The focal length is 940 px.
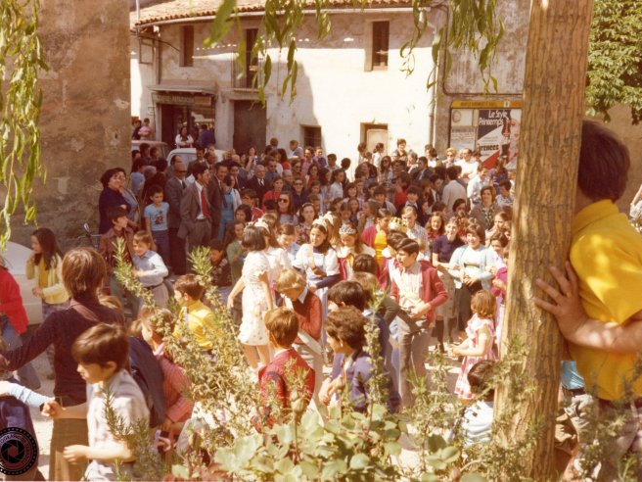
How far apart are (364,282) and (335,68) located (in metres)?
19.4

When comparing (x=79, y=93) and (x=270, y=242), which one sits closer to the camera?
(x=270, y=242)

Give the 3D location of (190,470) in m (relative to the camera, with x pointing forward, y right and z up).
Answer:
(2.99, -0.42, -0.73)

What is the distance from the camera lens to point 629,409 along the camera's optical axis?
284 centimetres

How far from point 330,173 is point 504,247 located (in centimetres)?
776

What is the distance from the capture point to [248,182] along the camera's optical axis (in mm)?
16257

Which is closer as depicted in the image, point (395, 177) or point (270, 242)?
point (270, 242)

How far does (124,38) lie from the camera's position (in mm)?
14250

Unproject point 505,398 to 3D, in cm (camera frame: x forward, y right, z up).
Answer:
(316, 62, -53)

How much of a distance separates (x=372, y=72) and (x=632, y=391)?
23.1 metres

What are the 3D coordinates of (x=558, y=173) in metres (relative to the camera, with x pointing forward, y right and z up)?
(3.02, 0.76, 0.22)

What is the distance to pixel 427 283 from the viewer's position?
8409 mm

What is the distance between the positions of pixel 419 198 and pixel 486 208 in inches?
43.7

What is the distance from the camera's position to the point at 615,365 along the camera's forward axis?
296cm

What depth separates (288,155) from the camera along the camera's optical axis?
1003 inches

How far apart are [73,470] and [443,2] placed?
63.5 feet

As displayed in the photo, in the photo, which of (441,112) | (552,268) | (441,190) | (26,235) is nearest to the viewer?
(552,268)

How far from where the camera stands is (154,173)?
14.7m

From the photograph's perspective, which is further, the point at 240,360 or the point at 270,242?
the point at 270,242

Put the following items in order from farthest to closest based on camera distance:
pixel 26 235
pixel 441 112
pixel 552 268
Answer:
pixel 441 112, pixel 26 235, pixel 552 268

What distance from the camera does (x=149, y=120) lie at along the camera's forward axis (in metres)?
31.4

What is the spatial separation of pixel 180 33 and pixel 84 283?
25879mm

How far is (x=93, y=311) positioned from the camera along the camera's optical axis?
220 inches
